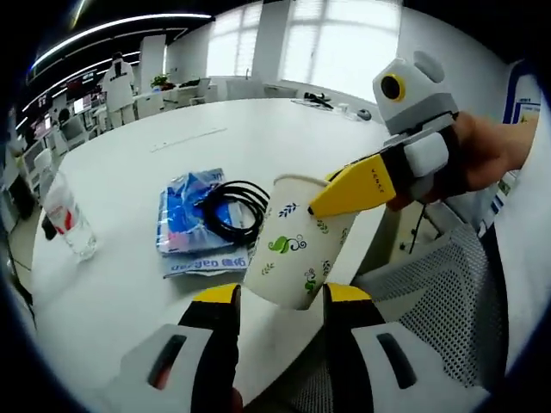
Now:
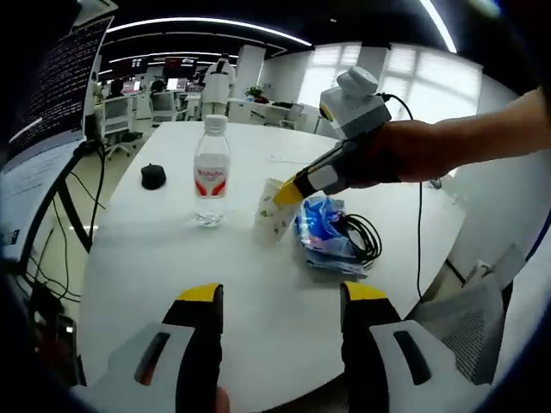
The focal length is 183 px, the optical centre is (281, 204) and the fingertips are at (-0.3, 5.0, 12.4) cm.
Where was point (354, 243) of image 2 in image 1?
[231, 223]
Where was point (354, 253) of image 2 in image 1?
[228, 238]
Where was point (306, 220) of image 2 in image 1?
[166, 214]
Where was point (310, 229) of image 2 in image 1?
[170, 224]
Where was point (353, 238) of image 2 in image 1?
[233, 215]
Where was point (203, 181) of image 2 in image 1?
[54, 221]
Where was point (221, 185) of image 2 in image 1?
[68, 217]
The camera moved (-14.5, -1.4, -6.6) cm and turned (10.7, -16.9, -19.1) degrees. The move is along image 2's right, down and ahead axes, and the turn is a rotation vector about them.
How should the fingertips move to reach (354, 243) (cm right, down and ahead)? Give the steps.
Match in image 1: (231, 223)
Lens distortion: too large to triangulate
Estimated depth ~ 30.3 cm
Right of the camera ~ 13.1 cm
Down from the camera ~ 7.0 cm
Offset = (right, down, depth) - fingertips = (13.1, 7.0, 30.3) - (-0.3, 5.0, 12.4) = (13.4, 2.0, 17.9) cm
Between the fingers? no
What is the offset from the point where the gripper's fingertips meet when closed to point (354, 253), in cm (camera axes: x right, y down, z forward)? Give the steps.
Match in image 1: (228, 238)
Lens distortion: too large to triangulate
Estimated depth ~ 28.8 cm
Right of the camera ~ 12.4 cm
Down from the camera ~ 8.3 cm
Offset = (right, down, depth) - fingertips = (12.4, 8.3, 28.8) - (-0.3, 5.0, 12.4) = (12.7, 3.3, 16.4) cm
Between the fingers? no
